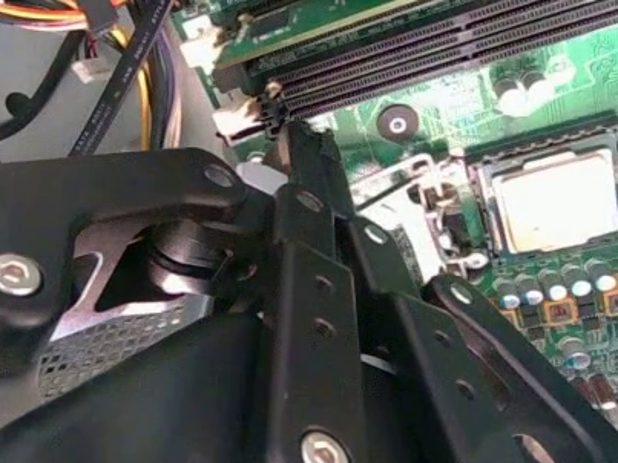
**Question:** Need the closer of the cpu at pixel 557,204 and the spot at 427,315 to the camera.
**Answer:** The spot at 427,315

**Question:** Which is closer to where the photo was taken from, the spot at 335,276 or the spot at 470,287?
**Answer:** The spot at 335,276

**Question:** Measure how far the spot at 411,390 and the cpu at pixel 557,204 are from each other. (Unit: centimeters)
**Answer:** Approximately 12.0 centimetres

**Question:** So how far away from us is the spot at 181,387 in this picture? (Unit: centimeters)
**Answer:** Approximately 7.2 centimetres

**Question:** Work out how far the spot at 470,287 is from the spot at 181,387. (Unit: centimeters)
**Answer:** Approximately 7.4 centimetres

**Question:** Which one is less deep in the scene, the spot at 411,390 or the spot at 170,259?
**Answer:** The spot at 411,390

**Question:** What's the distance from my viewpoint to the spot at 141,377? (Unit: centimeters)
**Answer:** Approximately 7.0 centimetres

